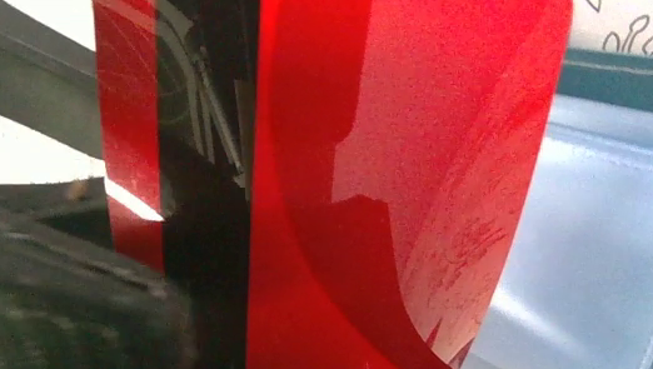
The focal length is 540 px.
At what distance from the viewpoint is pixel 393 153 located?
0.064m

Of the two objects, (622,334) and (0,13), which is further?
(622,334)

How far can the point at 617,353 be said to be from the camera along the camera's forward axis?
0.116 m

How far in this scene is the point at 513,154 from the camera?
0.069m

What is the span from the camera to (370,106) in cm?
6.1

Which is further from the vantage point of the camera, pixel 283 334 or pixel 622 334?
pixel 622 334

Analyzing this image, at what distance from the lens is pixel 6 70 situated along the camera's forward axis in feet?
0.220

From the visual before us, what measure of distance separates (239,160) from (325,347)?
0.028m

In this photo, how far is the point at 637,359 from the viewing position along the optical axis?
11.3cm

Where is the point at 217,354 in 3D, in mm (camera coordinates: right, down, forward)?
(-14, 22, 68)

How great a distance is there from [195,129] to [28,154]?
317 mm

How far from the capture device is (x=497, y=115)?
66 millimetres

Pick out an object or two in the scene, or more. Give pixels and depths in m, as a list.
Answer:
- red card (358, 225): 0.065 m

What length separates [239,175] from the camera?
60mm

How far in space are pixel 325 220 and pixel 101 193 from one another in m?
0.038

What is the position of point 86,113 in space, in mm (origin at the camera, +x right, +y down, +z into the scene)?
(-31, -9, 70)

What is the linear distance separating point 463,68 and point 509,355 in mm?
92

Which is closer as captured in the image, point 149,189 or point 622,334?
point 149,189
